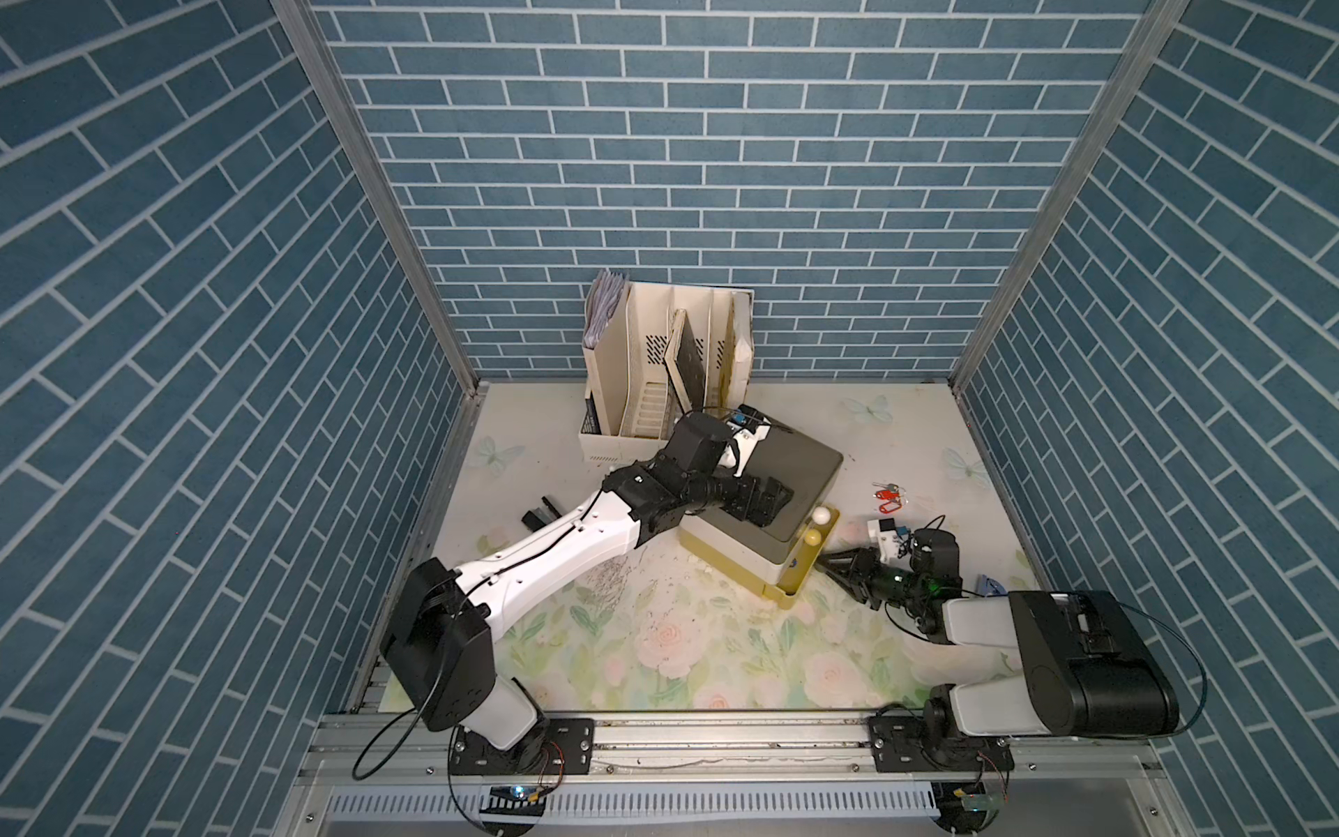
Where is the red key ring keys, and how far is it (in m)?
(890, 492), 1.049 m
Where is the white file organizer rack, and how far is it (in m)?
(665, 353), 0.993 m
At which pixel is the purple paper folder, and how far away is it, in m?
(606, 291), 0.965 m
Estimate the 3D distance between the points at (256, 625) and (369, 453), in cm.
31.3
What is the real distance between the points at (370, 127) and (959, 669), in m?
1.298
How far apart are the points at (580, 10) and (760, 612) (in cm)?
95.8
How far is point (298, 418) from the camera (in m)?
0.727
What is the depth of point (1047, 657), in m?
0.459
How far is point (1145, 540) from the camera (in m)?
0.756
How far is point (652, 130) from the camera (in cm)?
83.8
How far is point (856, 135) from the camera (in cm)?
84.2
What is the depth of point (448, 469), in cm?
111.7
